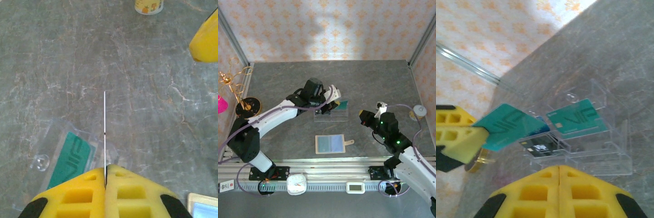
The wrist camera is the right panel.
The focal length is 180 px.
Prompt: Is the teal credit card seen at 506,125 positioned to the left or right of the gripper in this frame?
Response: Left.

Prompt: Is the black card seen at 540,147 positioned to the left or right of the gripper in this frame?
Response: Left.

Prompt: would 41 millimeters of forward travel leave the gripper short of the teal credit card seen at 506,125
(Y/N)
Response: Y.

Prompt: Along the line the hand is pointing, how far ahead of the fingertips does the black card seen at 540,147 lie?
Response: 195 millimeters.

